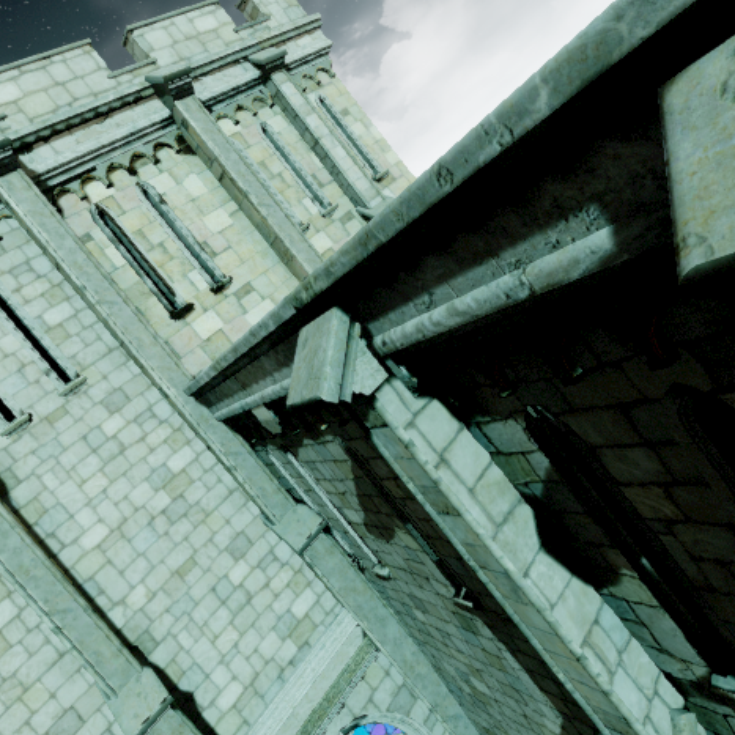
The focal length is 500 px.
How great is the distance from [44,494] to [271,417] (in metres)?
4.09

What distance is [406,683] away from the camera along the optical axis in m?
9.58

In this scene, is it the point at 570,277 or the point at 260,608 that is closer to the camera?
the point at 570,277

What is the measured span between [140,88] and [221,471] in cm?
759

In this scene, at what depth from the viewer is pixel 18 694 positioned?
7.18 meters

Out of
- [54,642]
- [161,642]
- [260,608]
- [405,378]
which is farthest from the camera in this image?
[260,608]

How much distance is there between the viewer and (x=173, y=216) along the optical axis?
31.2 feet

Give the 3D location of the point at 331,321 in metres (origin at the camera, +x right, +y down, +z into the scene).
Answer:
(-0.27, -0.35, 3.69)

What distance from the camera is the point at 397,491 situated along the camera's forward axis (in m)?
6.00

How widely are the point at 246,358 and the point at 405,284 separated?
3008 mm

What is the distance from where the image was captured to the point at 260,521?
29.9ft

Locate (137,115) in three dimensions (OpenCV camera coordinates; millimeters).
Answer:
(-4560, -5003, 9267)

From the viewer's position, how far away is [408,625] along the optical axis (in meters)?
9.22

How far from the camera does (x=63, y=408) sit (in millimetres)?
8121

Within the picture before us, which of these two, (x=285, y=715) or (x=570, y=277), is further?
(x=285, y=715)

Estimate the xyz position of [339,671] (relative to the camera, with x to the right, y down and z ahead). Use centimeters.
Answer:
(-50, 497, 890)

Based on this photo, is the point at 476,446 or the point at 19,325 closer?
the point at 476,446

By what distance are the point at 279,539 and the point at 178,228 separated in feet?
20.3

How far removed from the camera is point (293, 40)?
11.4 meters

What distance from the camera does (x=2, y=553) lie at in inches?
277

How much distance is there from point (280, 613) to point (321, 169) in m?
9.16

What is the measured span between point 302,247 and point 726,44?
9192 millimetres

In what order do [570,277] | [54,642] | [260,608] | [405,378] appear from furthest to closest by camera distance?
[260,608] → [54,642] → [405,378] → [570,277]
